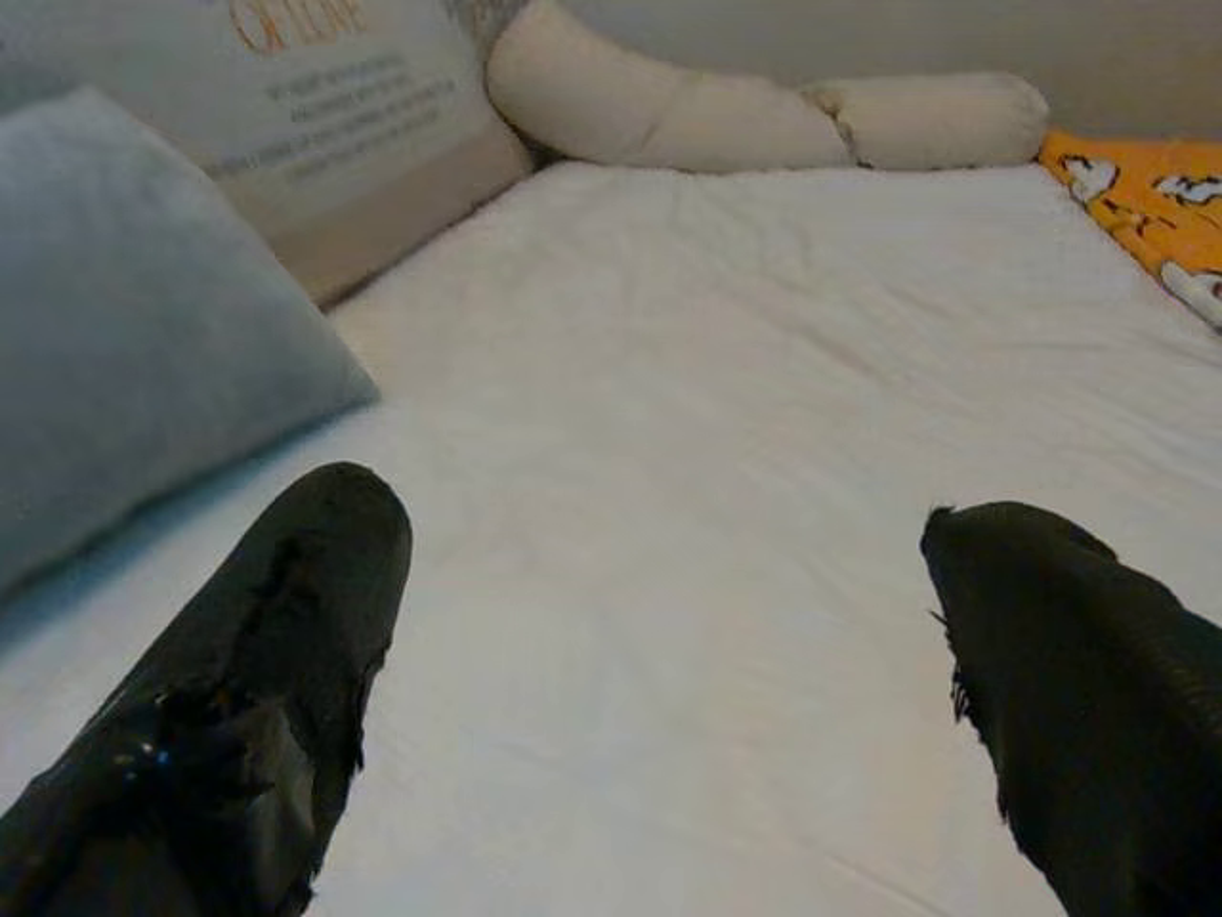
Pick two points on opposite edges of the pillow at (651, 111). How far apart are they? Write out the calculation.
True size ≈ 44.4 cm
Endpoints: (494, 52), (801, 168)
Size in pixels = √((801 − 494)² + (168 − 52)²) = 328 px
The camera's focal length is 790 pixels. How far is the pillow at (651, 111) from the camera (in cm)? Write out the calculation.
Depth = focal length × true size / size in pixels = 790 × 44.4 / 328 = 106.9 cm
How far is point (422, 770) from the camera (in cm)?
30.7
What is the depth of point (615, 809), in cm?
28.9
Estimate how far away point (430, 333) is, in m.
0.65
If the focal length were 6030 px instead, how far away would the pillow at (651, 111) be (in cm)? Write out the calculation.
Depth = focal length × true size / size in pixels = 6030 × 44.4 / 328 = 816.3 cm
